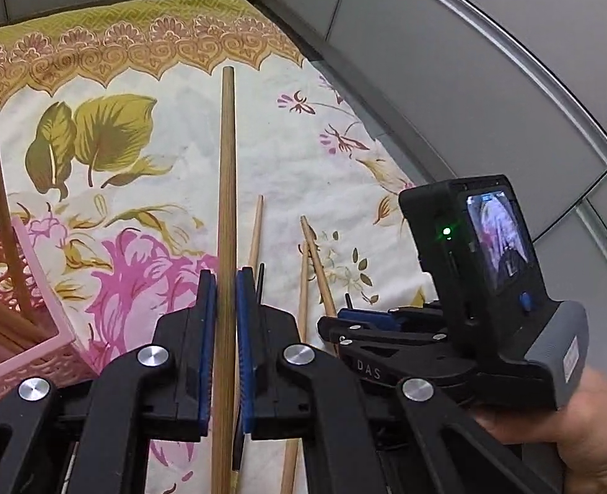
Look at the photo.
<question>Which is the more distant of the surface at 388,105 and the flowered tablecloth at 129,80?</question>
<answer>The surface at 388,105 is more distant.</answer>
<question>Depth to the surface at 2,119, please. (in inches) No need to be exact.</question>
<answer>Estimated at 11 inches.</answer>
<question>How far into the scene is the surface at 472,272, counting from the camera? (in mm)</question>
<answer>The camera is 148 millimetres from the surface at 472,272.</answer>
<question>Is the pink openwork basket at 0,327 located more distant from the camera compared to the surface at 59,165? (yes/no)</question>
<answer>no</answer>
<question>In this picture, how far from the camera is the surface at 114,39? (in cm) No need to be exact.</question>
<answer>It's about 37 centimetres away.</answer>
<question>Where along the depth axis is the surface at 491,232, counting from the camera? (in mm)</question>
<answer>The surface at 491,232 sits about 161 millimetres away.</answer>
